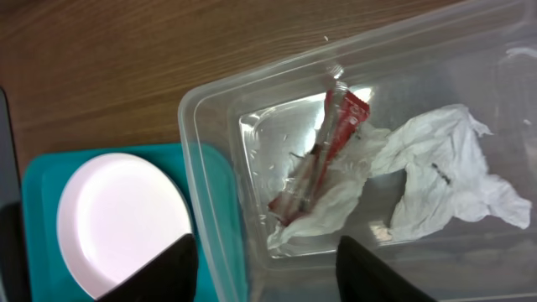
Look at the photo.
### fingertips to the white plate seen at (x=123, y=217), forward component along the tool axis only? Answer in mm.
I'd say 198 mm.

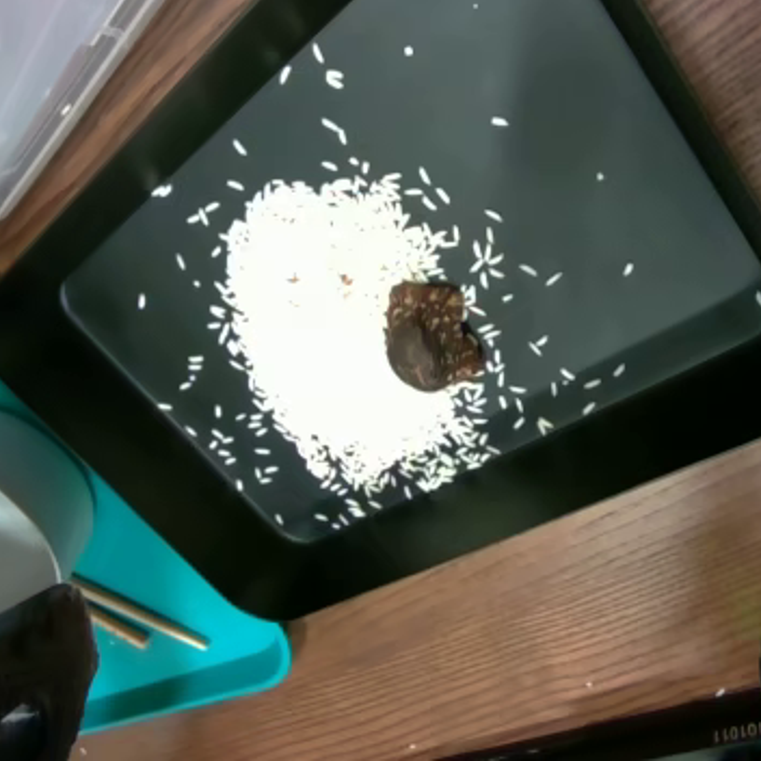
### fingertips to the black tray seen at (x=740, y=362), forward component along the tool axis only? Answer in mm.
I'd say 151 mm.

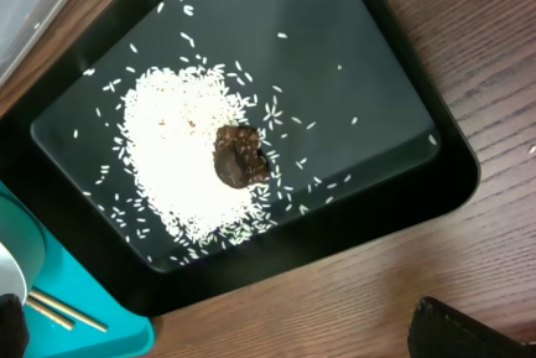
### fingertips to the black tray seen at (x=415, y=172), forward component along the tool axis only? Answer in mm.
I'd say 148 mm.

